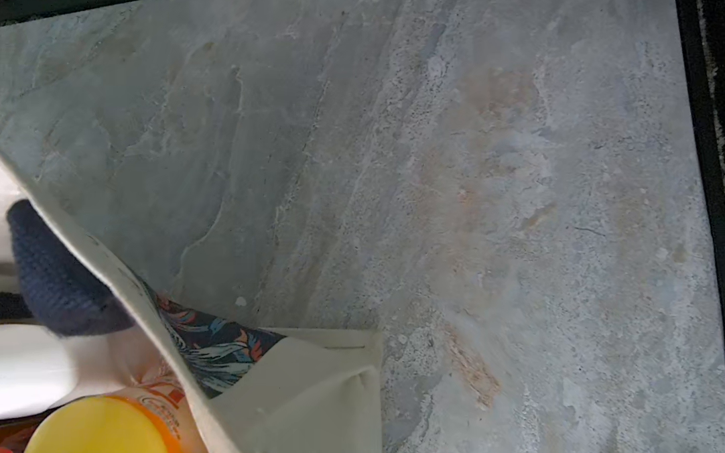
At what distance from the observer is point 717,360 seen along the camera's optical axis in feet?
1.088

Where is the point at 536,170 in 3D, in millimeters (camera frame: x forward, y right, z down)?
(356, 117, -35)

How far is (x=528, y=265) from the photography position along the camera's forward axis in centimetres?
34.0

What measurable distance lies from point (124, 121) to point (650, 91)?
397mm

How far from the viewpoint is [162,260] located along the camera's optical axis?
1.115ft

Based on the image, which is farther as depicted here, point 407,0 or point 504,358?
point 407,0

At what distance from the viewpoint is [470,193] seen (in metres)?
0.351

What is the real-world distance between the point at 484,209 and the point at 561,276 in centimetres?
6.5

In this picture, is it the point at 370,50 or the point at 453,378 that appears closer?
the point at 453,378

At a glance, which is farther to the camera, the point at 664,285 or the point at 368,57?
the point at 368,57

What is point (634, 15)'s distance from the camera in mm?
385

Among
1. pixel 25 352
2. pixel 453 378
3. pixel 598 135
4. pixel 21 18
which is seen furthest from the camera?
pixel 21 18

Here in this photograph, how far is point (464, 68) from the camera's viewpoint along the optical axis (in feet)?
1.229

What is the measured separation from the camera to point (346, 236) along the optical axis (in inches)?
13.47

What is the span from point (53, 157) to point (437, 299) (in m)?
0.339

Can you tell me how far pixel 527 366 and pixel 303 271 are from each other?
16.3 cm

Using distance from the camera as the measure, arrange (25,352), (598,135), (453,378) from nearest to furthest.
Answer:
(25,352) → (453,378) → (598,135)

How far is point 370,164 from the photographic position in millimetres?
357

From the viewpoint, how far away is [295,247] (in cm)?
34.0

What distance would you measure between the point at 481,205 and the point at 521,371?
109mm

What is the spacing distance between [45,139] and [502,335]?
400 mm

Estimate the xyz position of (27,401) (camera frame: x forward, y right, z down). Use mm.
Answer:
(147, -128, 62)

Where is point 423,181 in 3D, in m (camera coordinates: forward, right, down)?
(0.353, 0.041, -0.029)
